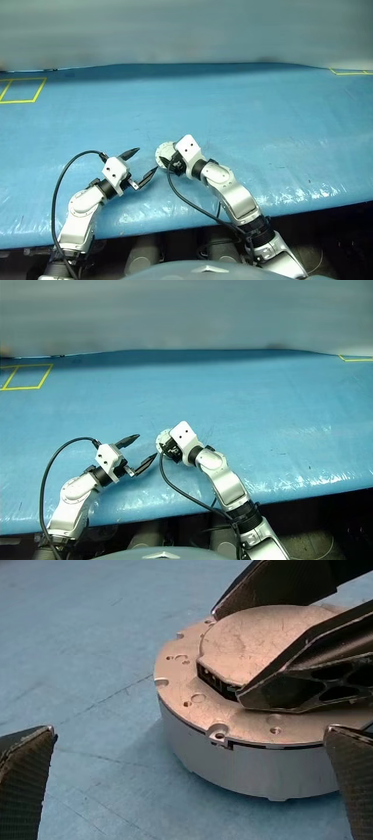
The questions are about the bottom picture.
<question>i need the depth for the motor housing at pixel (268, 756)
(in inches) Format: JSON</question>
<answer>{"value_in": 5.1}</answer>
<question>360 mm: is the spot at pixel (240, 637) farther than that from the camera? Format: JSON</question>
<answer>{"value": false}</answer>
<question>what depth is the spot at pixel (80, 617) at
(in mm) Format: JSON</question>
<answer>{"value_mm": 316}</answer>
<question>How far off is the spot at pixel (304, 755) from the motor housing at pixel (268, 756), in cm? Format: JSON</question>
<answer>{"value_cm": 1.1}</answer>
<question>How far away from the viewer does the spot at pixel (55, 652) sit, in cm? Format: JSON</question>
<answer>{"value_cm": 27.0}</answer>
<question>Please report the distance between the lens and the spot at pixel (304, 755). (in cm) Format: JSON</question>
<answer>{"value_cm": 12.7}</answer>
